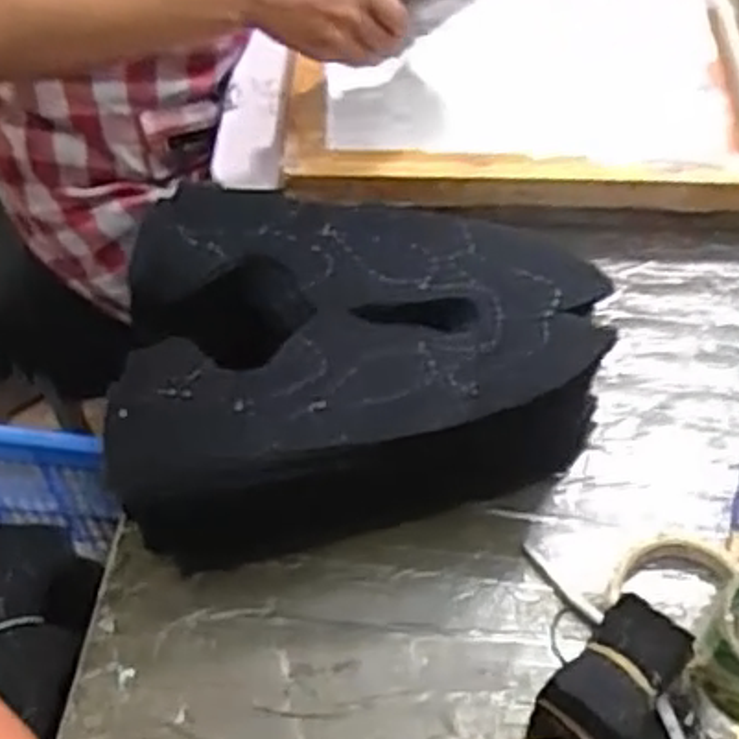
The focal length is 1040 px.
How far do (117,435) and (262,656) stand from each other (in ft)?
0.54

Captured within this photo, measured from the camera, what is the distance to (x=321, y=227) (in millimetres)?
701

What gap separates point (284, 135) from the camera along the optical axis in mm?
862

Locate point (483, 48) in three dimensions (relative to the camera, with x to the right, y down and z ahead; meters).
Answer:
(0.112, -0.309, 1.040)

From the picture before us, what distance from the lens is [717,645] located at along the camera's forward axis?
1.920ft

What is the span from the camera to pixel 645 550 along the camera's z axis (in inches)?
26.46

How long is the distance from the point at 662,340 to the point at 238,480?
14.41 inches

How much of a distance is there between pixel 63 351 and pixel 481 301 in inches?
23.98

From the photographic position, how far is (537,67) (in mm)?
1046

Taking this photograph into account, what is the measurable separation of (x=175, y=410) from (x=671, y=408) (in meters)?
0.37

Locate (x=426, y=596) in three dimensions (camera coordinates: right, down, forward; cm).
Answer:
(3.7, 14.9, 66.5)

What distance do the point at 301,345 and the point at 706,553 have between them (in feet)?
0.97

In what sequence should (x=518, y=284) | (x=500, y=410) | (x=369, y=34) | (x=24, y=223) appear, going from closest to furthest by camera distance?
(x=500, y=410)
(x=518, y=284)
(x=369, y=34)
(x=24, y=223)

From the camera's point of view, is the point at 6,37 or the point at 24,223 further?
the point at 24,223

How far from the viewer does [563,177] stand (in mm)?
830

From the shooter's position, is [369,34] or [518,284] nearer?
[518,284]

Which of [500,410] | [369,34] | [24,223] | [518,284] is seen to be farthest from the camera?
[24,223]

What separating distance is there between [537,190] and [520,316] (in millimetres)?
209

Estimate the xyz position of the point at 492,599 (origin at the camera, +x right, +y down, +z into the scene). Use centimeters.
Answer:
(8.0, 15.0, 66.0)

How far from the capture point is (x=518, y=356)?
2.090 ft

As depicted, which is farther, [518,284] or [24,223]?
[24,223]

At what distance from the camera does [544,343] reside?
0.64m

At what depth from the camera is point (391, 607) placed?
66.1cm
